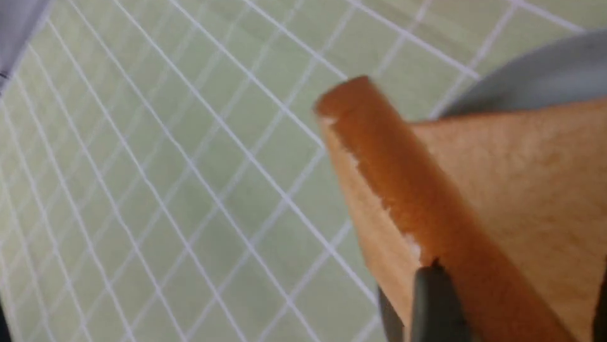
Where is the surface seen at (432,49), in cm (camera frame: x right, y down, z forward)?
(7.2, -6.9, 32.4)

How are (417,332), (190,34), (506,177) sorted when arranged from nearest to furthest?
(417,332) → (506,177) → (190,34)

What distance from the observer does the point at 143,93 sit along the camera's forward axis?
0.54 meters

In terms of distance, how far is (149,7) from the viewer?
57.5 centimetres

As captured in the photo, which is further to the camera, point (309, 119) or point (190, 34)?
point (190, 34)

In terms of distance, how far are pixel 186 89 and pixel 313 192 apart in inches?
7.44

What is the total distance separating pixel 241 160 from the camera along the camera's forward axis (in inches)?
16.36

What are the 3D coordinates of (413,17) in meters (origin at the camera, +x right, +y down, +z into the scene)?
(0.065, -0.091, 0.340)

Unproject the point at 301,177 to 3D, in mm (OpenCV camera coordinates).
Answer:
(-1, 4, 370)

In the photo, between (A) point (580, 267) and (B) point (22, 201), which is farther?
(B) point (22, 201)

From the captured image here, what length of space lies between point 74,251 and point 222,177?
0.22 meters

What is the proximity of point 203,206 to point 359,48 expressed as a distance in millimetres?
168

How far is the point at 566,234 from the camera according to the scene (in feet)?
0.73

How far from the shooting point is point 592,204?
0.719 ft

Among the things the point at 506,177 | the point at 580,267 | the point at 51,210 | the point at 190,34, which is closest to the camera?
the point at 580,267

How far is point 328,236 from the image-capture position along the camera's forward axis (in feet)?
1.12

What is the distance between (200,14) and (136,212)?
182 millimetres

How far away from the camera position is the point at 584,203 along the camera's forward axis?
22.0cm

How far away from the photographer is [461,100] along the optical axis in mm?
279

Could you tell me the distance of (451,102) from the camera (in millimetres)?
281

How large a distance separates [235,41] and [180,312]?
0.701 feet

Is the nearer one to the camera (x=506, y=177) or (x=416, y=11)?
(x=506, y=177)

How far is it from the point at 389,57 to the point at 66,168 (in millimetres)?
411
